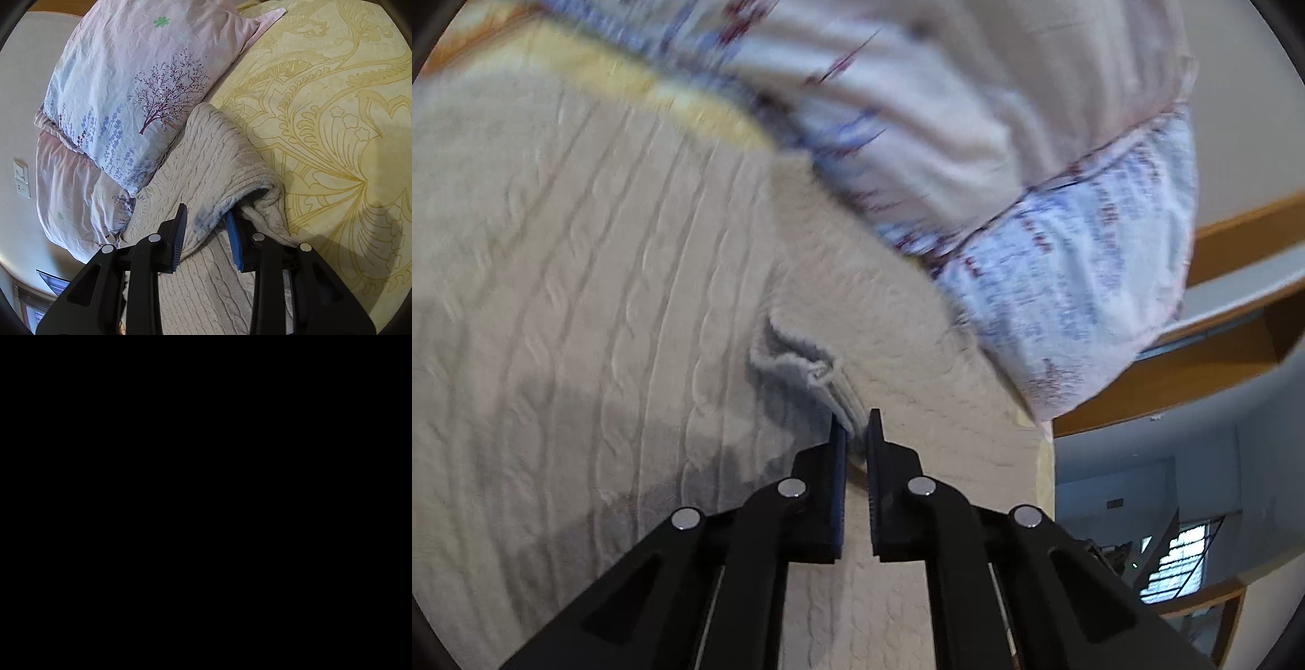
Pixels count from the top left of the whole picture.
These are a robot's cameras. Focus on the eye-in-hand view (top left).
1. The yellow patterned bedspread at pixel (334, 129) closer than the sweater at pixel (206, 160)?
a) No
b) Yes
b
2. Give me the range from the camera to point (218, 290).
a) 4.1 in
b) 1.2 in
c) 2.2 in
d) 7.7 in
a
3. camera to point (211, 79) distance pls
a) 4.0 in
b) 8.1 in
b
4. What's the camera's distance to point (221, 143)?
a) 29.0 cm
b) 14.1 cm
b
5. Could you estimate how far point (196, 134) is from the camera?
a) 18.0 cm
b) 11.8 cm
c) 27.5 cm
a
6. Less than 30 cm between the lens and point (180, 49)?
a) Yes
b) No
a
